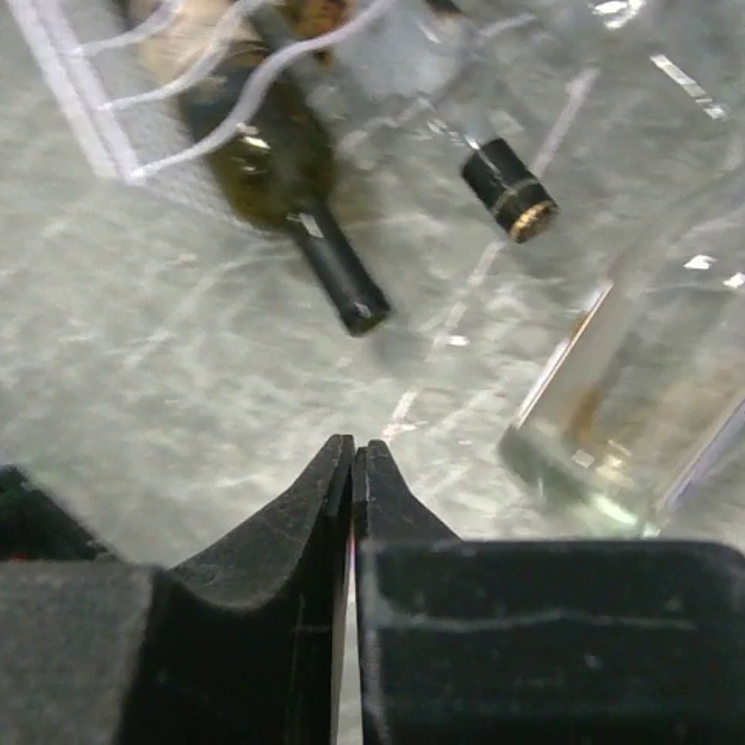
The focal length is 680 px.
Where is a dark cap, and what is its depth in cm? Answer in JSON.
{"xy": [500, 179], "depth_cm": 33.8}
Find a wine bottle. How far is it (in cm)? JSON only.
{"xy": [679, 345], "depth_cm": 36.1}
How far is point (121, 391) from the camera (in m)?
0.491
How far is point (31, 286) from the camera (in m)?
0.528
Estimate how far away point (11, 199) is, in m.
0.540
